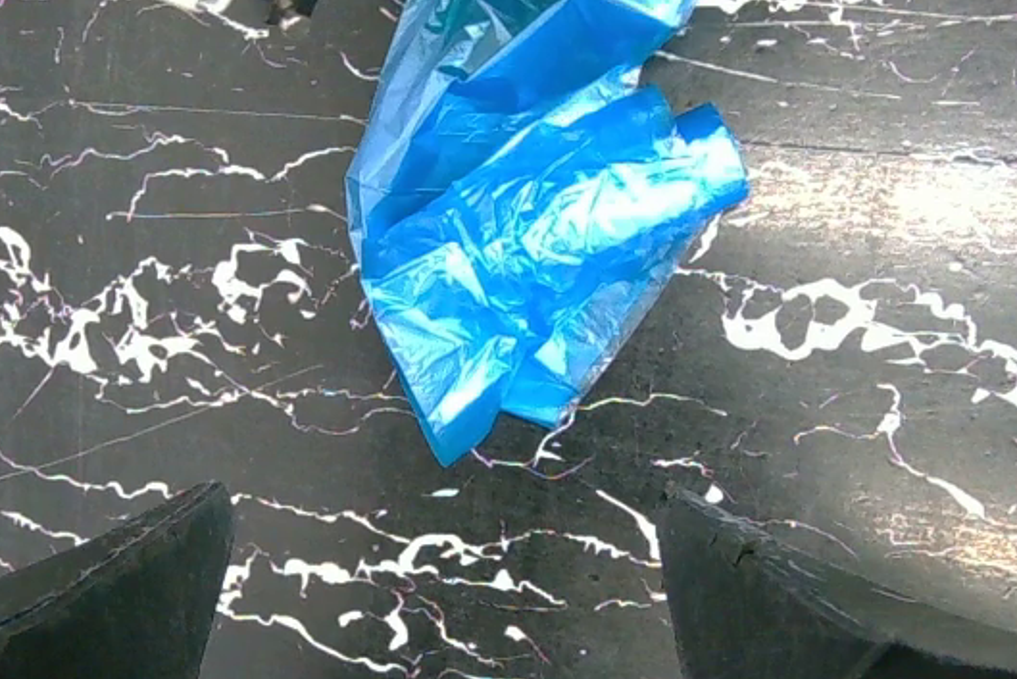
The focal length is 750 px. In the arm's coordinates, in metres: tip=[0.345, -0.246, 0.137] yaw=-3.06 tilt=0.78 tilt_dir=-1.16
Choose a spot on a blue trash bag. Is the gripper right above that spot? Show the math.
Blue trash bag: at (533, 193)
Spot straight below the gripper: (548, 423)
Error right in the picture ≈ 0.000 m
Error up in the picture ≈ 0.072 m
Picture right, in the arm's axes = (cos(yaw), sin(yaw)) = (cos(-3.06), sin(-3.06)) = (-0.997, -0.082)
Picture up, in the arm's axes = (-sin(yaw), cos(yaw)) = (0.082, -0.997)
Move = error right * picture right + error up * picture up = 0.000 * (-0.997, -0.082) + 0.072 * (0.082, -0.997) = (0.006, -0.072) m
New position = tip + move = (0.345, -0.246) + (0.006, -0.072) = (0.351, -0.318) m
Length of the move = sqrt(0.006^2 + (-0.072)^2) = 0.072 m
Lined up (within 0.02 m)? 0.072 >= 0.02, so no
